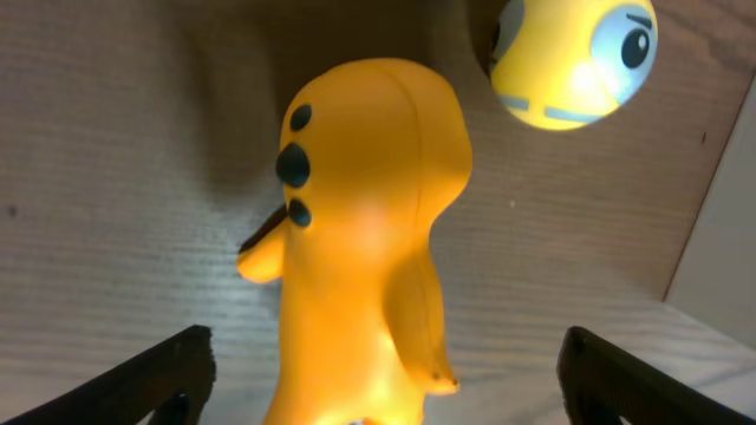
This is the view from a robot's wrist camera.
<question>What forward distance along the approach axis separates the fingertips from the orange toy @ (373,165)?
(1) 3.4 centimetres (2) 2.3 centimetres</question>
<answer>1</answer>
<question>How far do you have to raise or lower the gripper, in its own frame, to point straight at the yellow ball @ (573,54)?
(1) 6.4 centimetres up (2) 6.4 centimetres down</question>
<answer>1</answer>
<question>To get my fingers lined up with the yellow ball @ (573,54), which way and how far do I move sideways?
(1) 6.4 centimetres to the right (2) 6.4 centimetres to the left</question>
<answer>1</answer>
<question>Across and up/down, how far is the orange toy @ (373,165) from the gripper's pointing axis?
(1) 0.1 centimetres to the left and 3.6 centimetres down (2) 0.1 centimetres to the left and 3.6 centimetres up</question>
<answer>2</answer>
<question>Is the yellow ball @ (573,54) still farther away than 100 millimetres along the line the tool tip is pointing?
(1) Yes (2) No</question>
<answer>2</answer>
